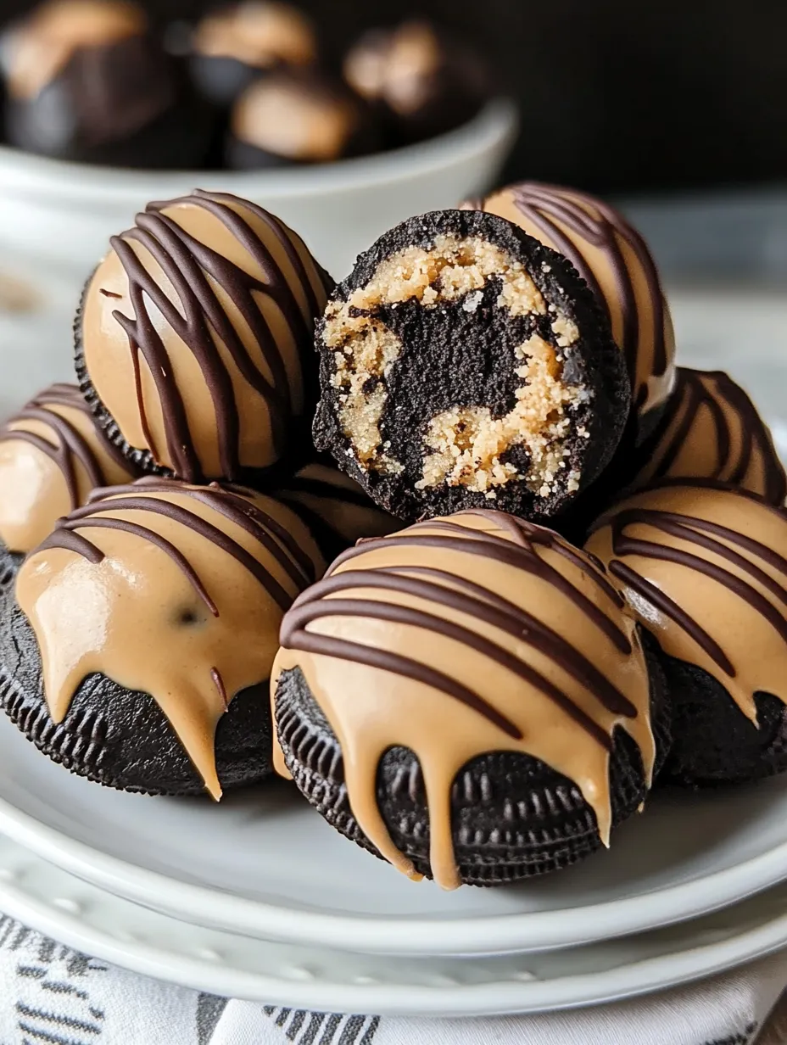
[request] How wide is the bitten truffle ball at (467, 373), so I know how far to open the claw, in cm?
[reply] 4.1
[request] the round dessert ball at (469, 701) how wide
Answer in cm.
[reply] 4.7
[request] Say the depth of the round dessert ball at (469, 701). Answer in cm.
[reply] 20.1
